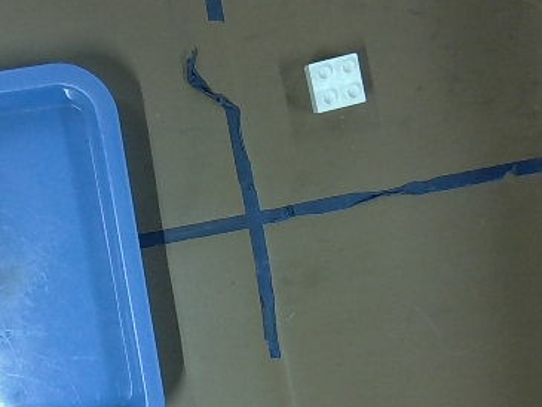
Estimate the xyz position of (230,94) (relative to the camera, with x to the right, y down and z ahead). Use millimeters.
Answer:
(-27, -73, 469)

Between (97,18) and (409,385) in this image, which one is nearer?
(97,18)

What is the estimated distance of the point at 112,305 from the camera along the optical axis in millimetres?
477

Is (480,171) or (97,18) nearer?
(97,18)

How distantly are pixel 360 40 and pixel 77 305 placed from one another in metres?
0.26

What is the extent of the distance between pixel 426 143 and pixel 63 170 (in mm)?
249

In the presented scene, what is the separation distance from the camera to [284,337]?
0.49 metres

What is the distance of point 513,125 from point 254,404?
0.868ft

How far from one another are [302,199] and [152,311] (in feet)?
0.43

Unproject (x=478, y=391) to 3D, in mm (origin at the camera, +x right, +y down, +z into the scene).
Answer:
(150, 137, 511)

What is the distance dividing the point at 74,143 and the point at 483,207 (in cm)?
28.4

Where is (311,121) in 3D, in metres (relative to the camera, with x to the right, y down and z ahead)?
(0.027, -0.056, 0.476)

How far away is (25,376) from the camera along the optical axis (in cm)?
47.8

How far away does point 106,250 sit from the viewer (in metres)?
0.47

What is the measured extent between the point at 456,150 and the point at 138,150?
0.22m

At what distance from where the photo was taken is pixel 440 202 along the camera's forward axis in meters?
0.49

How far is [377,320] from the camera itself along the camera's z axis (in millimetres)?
498

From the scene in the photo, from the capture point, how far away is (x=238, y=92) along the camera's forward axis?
469 millimetres

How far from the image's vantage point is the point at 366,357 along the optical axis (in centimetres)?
50.0

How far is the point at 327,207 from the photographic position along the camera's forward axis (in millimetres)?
485
